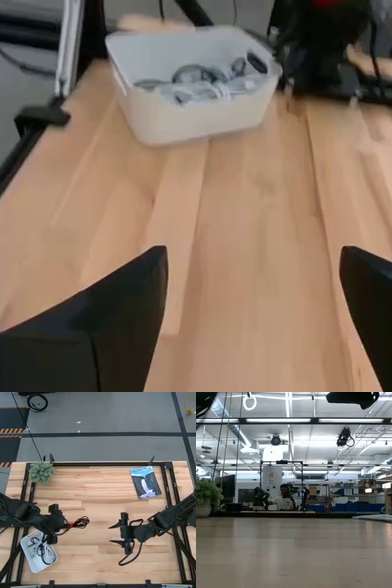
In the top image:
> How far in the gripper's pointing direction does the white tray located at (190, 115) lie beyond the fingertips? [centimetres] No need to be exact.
Approximately 32 cm.
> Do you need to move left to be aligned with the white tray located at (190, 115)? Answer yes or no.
Yes
